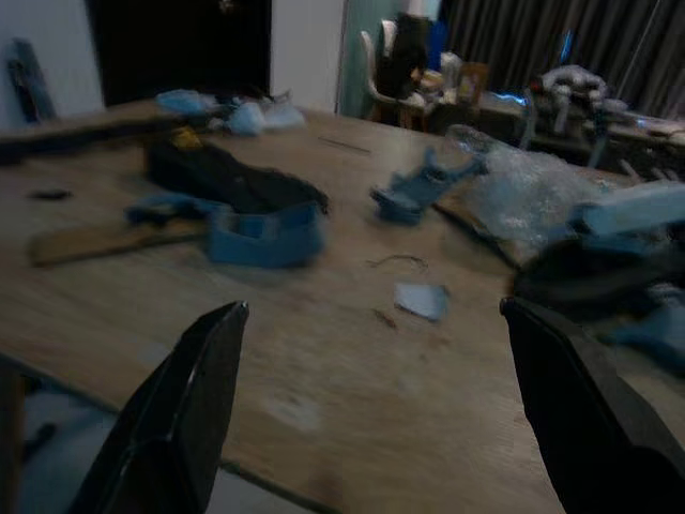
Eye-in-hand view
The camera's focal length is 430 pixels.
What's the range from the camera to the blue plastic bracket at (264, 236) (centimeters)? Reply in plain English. In camera coordinates, the blue plastic bracket at (264, 236) has a depth of 34.6cm.
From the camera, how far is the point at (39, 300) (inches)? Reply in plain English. The z-distance from the camera to the point at (39, 300) is 10.8in.
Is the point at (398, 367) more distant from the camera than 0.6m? No
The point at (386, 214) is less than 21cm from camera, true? No
